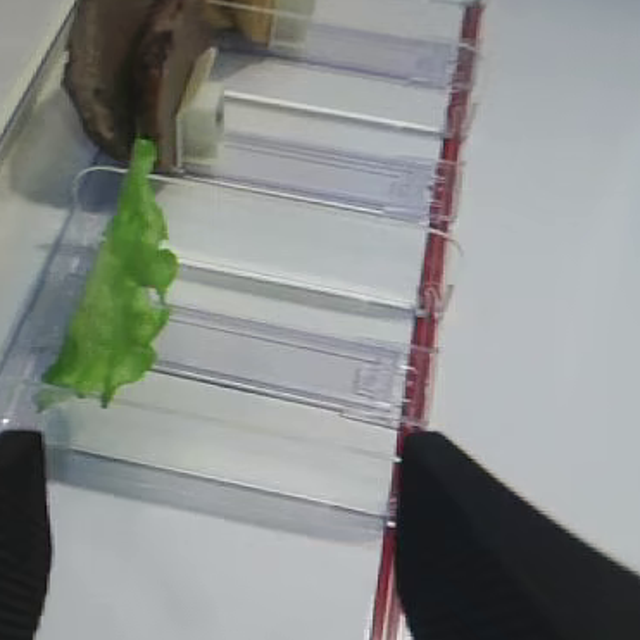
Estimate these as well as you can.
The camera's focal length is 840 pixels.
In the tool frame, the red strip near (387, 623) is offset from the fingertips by 61 millimetres to the right, 163 millimetres down and 147 millimetres forward.
